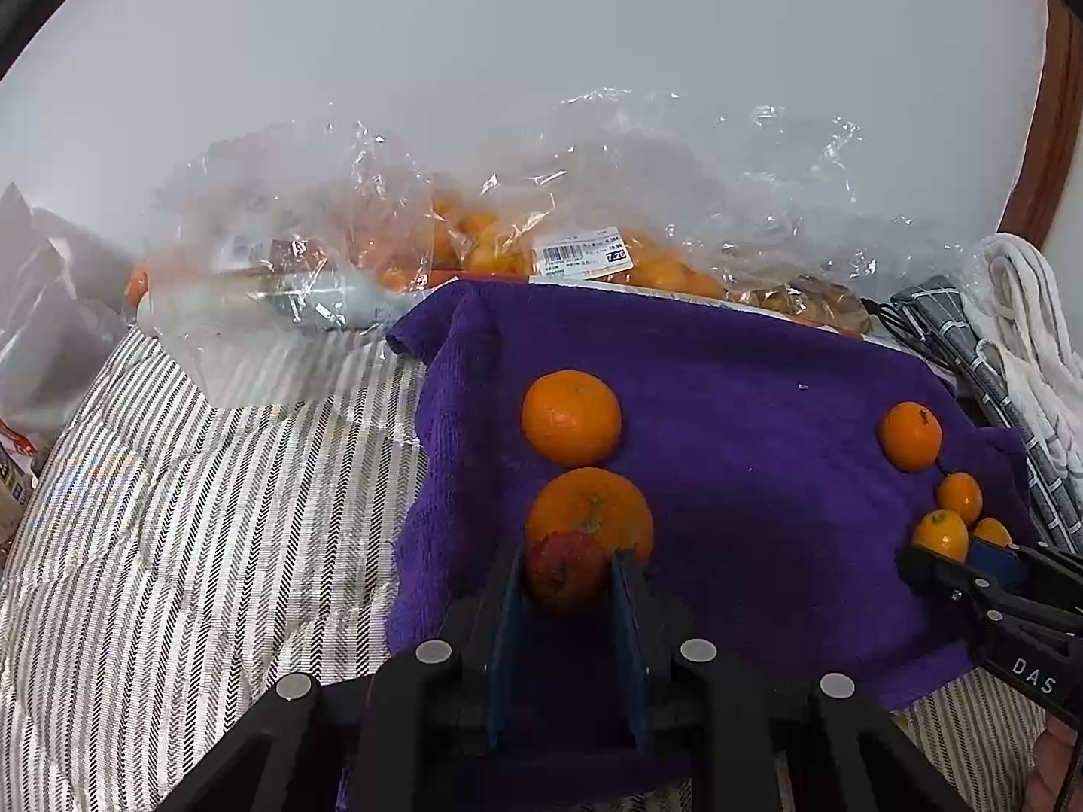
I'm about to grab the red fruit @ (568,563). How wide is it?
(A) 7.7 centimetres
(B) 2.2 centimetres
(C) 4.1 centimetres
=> B
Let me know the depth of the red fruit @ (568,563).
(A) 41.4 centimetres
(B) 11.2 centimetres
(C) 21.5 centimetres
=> B
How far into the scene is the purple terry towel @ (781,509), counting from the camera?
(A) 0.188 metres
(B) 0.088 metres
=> A
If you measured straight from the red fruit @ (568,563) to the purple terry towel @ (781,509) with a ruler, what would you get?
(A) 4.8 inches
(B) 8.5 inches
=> A
